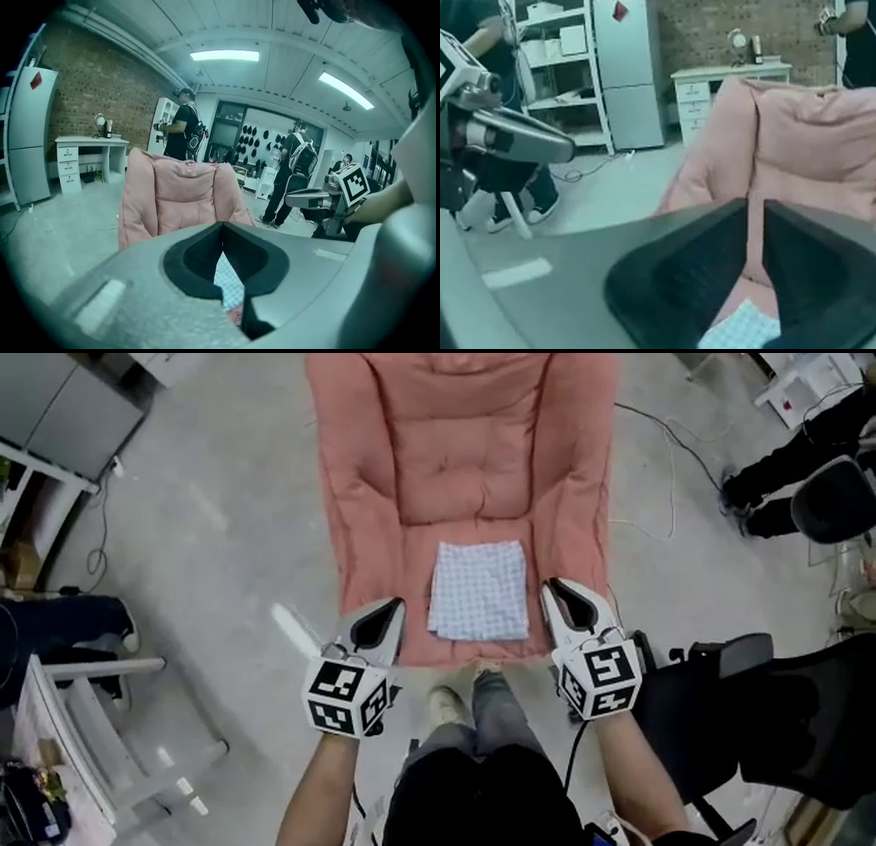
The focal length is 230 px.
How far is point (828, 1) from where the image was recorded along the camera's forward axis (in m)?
1.690

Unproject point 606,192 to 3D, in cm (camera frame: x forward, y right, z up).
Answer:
(195.6, -39.5, -14.4)

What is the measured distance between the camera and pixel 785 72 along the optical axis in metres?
1.905

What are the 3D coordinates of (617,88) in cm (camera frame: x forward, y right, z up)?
(221.6, -42.9, 79.0)

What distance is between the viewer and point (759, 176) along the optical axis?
1.868 ft

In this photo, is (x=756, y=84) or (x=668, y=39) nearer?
(x=756, y=84)

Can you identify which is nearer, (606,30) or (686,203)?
(686,203)

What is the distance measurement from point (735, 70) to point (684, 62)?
2.386ft

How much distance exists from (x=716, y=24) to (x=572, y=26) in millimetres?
1572

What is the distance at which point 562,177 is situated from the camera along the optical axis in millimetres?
2252

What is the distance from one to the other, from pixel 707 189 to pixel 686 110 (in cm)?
181.7

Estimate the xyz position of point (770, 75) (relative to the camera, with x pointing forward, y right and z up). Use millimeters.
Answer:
(1974, 1116, 989)

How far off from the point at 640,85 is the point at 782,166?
74.79 inches

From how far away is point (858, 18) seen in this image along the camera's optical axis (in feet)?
1.889

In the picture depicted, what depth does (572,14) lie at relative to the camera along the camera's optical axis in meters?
1.838

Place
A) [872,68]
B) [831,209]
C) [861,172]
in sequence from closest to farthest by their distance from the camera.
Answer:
1. [861,172]
2. [831,209]
3. [872,68]

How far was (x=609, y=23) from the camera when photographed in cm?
190.0

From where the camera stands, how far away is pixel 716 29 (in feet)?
7.340

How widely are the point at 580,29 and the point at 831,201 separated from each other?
2330 mm

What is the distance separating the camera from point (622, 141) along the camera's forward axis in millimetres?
2490

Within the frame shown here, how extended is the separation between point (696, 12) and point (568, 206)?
2331 millimetres

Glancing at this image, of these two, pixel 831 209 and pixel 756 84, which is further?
pixel 756 84

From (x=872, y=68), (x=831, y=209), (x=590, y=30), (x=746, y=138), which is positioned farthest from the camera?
(x=590, y=30)
